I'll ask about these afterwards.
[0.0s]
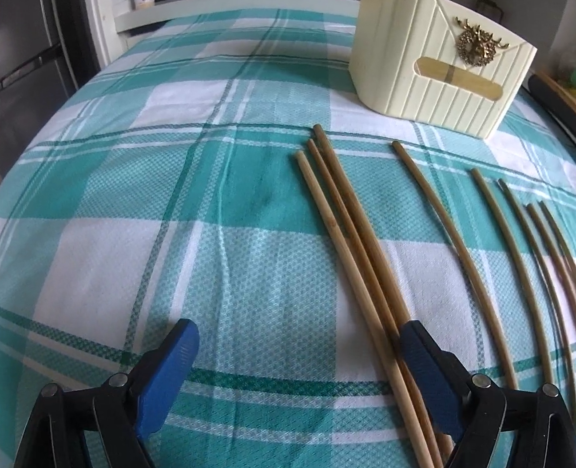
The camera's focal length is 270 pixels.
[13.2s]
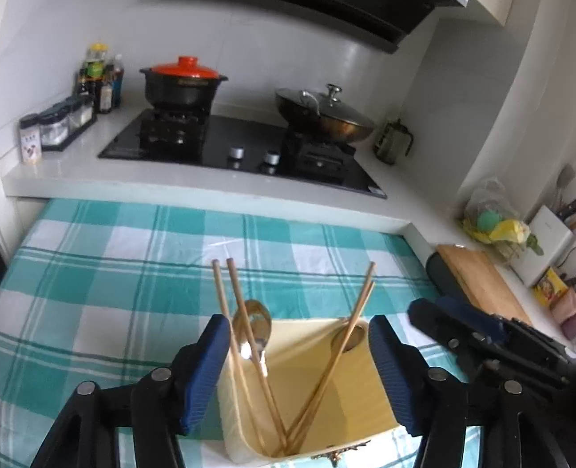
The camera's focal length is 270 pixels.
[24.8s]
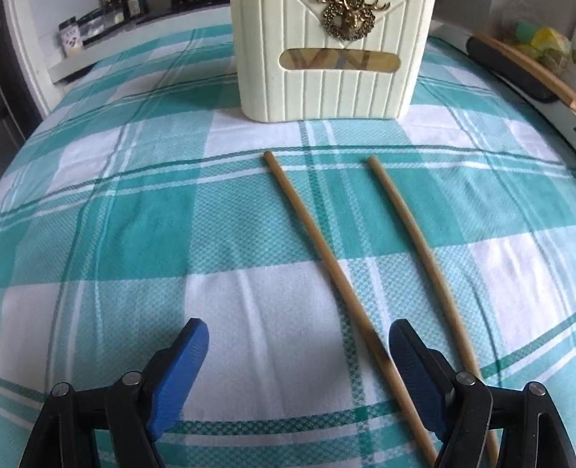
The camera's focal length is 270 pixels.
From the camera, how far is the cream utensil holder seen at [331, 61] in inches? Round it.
Approximately 7in.
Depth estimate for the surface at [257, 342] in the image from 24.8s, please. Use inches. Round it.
It's roughly 5in from the lens.
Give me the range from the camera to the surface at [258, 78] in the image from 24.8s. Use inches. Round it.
Its depth is about 7in.
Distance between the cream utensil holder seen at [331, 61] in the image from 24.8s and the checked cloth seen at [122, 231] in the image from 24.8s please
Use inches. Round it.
Looks like 8in.
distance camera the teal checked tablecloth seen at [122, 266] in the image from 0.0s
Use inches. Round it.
Depth: 5in.
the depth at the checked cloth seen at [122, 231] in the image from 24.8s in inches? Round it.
Close to 6in.
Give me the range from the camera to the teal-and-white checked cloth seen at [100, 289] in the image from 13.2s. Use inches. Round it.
13in or so.
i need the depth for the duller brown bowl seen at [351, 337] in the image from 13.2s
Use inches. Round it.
Roughly 11in.
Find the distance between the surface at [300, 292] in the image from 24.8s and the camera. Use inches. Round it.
I'd estimate 5in.
